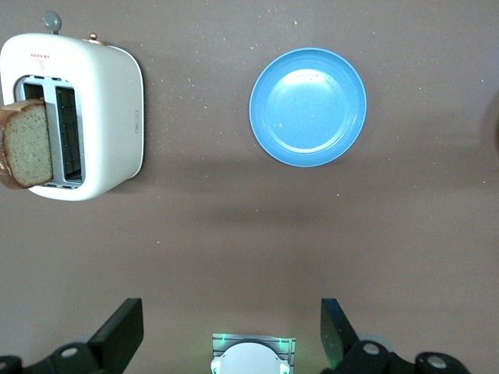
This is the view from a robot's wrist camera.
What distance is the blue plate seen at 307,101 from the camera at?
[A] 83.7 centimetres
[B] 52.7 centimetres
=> [B]
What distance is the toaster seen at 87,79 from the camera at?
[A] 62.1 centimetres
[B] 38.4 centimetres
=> [B]
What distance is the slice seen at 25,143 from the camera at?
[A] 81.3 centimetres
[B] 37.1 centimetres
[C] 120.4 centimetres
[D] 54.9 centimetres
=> [B]
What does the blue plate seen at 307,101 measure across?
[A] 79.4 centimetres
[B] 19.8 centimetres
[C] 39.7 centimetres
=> [B]
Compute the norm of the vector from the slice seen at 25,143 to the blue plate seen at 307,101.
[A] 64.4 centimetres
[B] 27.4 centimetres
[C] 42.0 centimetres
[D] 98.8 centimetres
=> [C]
